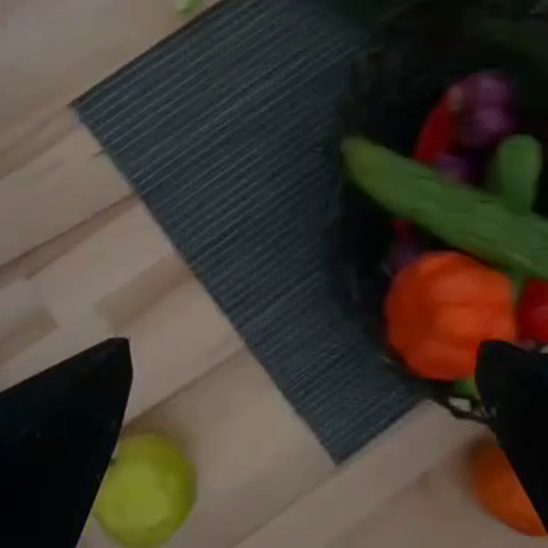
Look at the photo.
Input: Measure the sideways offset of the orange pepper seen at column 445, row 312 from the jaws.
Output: From here, 3.3 inches right.
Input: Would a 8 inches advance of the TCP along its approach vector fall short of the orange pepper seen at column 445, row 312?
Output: No.
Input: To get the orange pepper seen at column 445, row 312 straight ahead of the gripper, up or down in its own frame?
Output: Move down.
